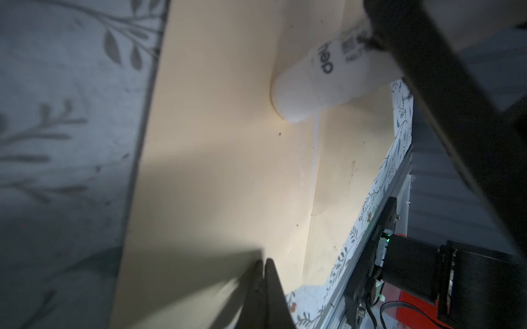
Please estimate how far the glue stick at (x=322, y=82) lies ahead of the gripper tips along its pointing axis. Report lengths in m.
0.015 m.
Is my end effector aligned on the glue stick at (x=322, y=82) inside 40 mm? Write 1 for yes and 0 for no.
0
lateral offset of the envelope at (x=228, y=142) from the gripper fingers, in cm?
1.3 cm left.
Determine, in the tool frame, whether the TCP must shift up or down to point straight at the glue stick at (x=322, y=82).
Up.
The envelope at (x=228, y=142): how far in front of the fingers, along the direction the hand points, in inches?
0.4 in.
